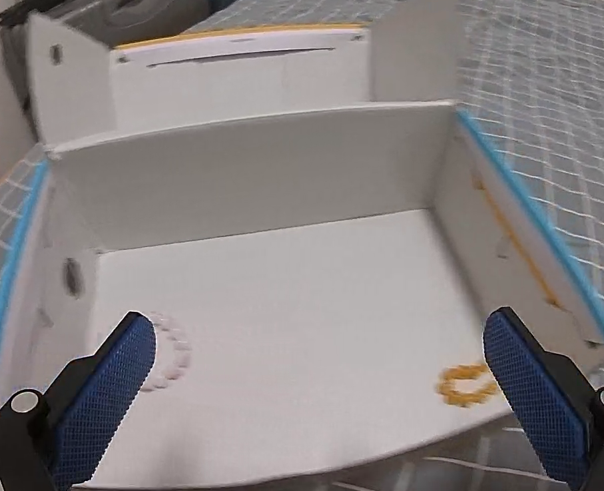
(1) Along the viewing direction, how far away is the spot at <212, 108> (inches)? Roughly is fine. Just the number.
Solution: 19
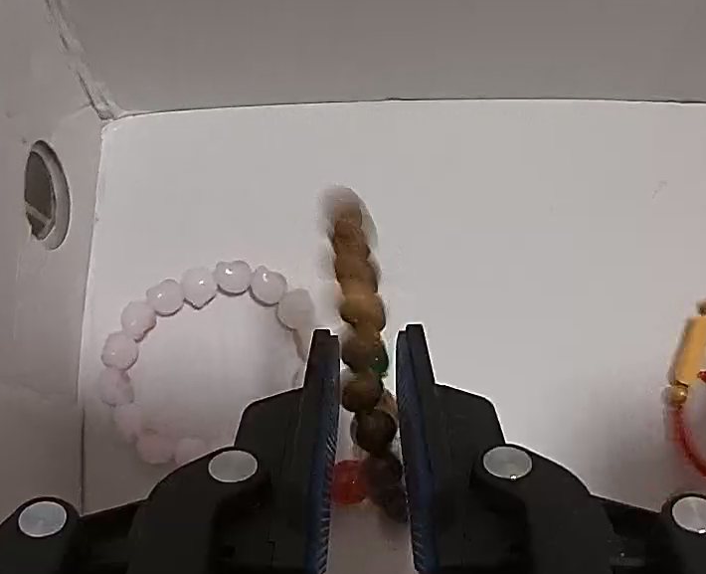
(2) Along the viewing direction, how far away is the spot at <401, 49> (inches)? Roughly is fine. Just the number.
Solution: 8
